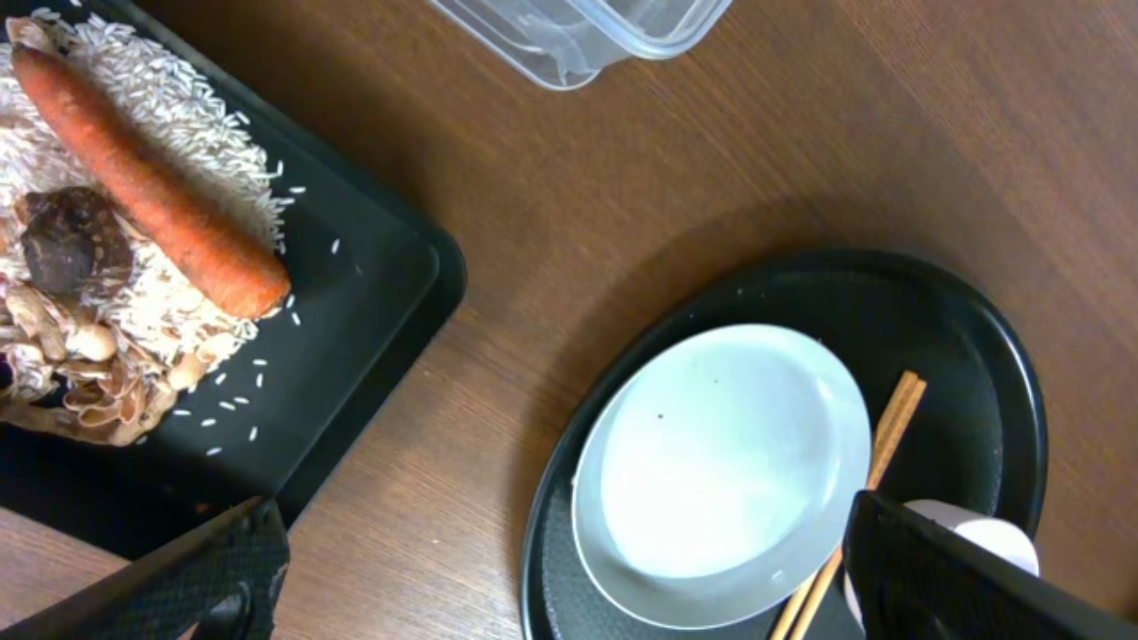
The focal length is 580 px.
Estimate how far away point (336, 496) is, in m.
0.294
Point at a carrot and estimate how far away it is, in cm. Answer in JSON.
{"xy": [232, 267], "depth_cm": 22.7}
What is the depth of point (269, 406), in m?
0.275
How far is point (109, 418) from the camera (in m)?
0.249
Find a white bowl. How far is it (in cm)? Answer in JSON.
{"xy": [724, 463], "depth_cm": 34.3}
